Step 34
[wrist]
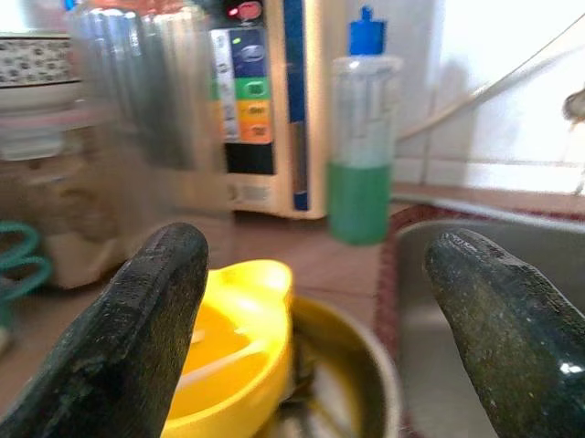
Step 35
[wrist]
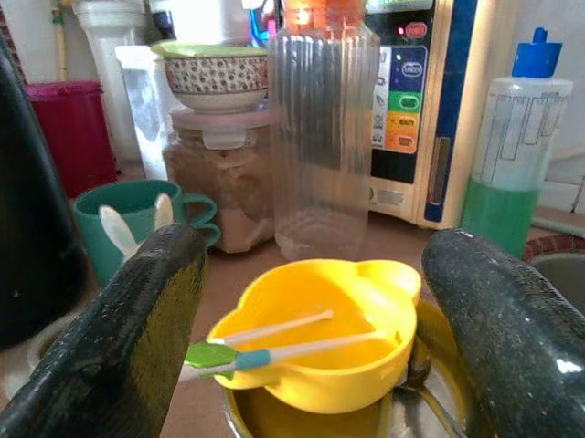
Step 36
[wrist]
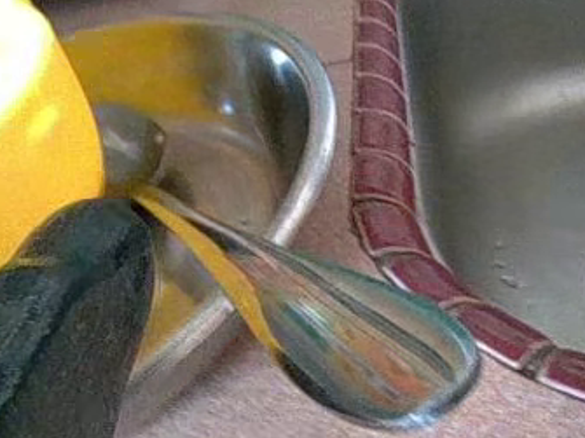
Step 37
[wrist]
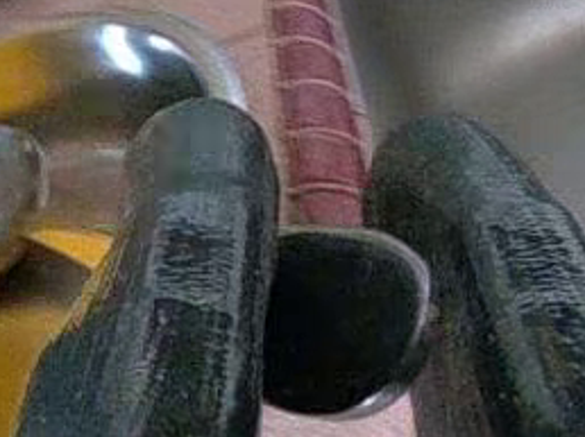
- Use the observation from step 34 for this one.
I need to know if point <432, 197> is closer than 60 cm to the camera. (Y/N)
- Y
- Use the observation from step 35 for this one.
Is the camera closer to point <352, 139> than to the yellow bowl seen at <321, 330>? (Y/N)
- N
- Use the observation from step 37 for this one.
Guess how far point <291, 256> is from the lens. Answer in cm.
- approximately 8.6 cm
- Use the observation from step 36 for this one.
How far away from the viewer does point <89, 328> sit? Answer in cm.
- approximately 7.8 cm
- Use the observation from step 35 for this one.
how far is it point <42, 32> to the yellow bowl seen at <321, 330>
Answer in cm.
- approximately 65.9 cm
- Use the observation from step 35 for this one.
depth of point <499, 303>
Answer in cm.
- approximately 6.9 cm
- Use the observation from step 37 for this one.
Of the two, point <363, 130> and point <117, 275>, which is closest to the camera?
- point <117, 275>
